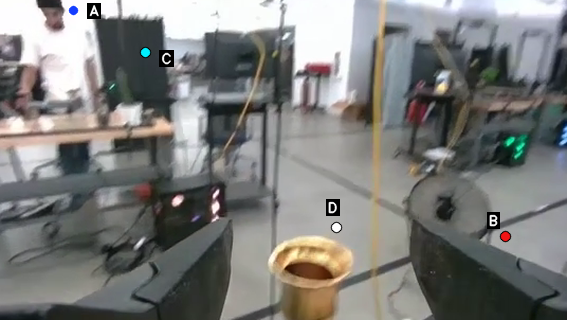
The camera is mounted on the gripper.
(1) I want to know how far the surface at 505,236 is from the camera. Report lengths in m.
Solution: 2.78 m
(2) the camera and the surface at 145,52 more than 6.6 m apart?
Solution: no
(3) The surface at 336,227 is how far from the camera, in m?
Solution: 2.83 m
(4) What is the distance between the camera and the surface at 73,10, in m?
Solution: 2.62 m
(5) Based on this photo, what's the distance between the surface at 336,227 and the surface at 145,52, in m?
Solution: 2.06 m
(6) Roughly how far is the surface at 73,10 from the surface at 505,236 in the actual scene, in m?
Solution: 3.87 m
